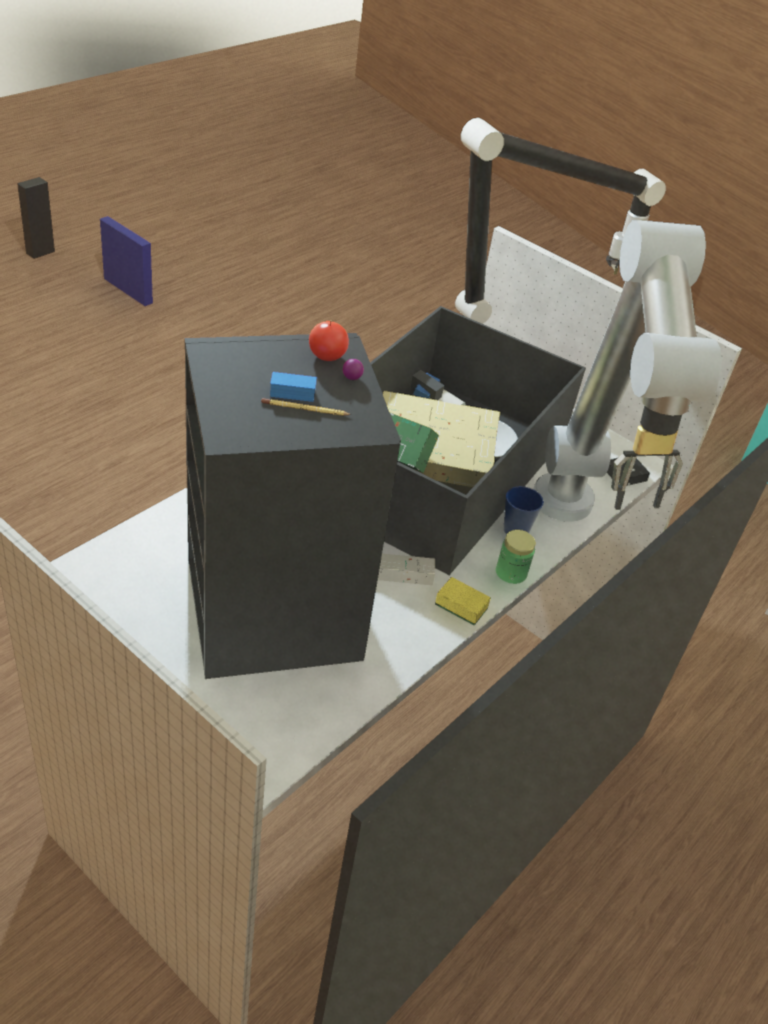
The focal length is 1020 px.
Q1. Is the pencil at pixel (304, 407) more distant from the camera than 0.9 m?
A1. Yep

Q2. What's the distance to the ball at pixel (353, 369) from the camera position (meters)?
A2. 1.70 m

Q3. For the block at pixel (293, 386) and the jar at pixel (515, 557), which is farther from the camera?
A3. The jar

